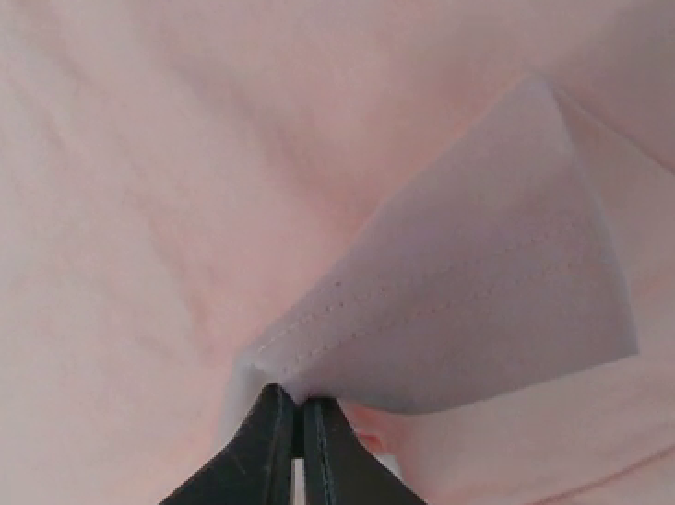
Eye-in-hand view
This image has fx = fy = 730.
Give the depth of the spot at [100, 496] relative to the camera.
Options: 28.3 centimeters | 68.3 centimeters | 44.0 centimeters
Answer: 28.3 centimeters
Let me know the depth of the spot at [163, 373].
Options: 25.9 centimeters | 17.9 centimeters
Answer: 25.9 centimeters
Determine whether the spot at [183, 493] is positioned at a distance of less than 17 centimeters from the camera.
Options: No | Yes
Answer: Yes
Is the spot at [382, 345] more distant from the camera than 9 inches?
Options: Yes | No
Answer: No
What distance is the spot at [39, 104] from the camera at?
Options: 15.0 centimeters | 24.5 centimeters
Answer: 24.5 centimeters
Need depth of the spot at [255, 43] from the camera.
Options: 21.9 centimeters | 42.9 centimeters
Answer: 21.9 centimeters
